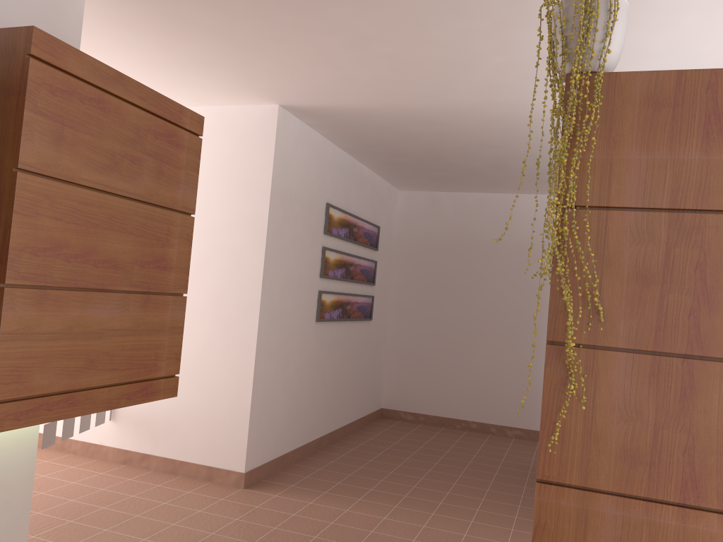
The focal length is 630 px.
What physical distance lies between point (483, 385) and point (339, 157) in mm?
2898

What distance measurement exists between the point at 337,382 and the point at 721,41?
3.86 m

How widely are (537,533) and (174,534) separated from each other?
210cm

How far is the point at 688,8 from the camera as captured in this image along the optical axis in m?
2.40

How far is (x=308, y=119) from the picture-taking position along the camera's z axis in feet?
14.5

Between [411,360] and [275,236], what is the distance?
3060 mm

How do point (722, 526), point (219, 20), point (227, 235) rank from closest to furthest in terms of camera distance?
1. point (722, 526)
2. point (219, 20)
3. point (227, 235)

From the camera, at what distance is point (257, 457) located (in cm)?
417

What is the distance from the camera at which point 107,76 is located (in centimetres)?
214

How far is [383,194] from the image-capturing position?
6.39m

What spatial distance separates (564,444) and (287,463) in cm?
315

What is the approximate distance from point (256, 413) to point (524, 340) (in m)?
3.29

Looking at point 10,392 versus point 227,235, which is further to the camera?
point 227,235

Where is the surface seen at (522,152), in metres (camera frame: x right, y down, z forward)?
(1.24, -0.91, 4.82)

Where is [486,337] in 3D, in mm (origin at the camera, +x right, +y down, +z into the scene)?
(1300, 696, 6531)

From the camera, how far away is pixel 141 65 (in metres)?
3.58

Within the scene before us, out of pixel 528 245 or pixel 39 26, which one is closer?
pixel 39 26

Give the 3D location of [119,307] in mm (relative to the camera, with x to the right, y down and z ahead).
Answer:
(-877, 132, 2272)

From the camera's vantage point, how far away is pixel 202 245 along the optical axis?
423cm

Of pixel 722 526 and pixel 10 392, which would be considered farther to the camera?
pixel 10 392

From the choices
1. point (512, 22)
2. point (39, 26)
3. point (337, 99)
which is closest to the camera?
point (39, 26)

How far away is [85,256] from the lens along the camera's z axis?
6.89 feet

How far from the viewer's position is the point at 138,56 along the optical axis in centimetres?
344
